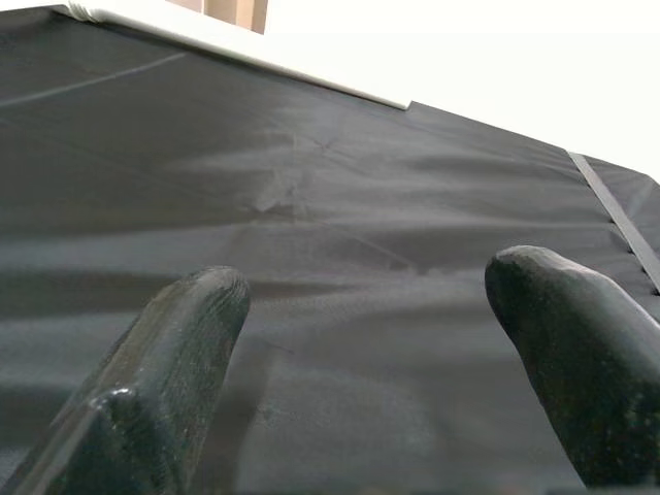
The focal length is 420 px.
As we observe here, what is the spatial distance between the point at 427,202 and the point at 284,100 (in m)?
0.204

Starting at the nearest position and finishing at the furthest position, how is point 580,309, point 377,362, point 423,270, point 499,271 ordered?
1. point 580,309
2. point 499,271
3. point 377,362
4. point 423,270

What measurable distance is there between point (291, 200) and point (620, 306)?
0.706ft

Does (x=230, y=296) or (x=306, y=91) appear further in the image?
(x=306, y=91)

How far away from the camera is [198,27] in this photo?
0.445m

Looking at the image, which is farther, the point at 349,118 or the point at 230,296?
the point at 349,118

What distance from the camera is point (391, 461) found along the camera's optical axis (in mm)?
144

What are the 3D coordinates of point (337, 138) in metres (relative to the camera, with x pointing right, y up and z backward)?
(0.007, 0.096, -0.385)

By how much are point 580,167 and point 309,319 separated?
452mm

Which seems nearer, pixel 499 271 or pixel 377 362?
pixel 499 271

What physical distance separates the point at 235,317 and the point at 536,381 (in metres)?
0.063

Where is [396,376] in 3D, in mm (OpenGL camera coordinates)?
(27, -55, -170)

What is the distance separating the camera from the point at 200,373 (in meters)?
0.073

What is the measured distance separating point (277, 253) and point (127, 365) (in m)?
0.154

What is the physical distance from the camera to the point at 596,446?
6.6 centimetres

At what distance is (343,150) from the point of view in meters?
0.369

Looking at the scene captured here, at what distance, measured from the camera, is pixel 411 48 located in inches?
23.97

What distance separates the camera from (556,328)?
2.96 inches

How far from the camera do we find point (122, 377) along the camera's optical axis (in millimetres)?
60

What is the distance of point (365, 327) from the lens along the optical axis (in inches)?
7.38

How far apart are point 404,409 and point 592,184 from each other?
411mm

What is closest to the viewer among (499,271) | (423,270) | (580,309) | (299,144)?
(580,309)

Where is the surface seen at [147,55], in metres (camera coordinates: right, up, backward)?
(-0.190, 0.195, -0.432)
